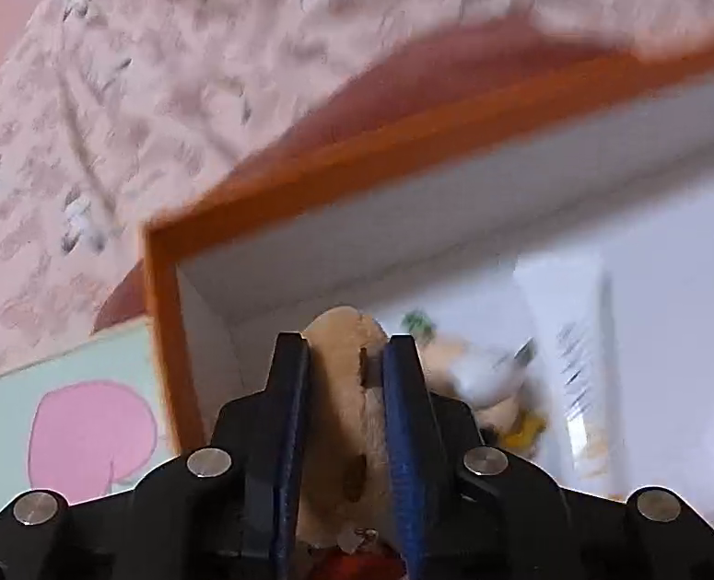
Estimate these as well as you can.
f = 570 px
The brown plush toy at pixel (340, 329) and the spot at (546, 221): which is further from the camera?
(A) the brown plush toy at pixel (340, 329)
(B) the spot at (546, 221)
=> B
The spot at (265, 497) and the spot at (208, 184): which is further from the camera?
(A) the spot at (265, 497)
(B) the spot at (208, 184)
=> B
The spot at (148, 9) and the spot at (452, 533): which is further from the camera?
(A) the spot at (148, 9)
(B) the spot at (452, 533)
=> A
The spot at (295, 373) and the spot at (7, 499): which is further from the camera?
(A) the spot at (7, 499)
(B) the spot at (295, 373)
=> A
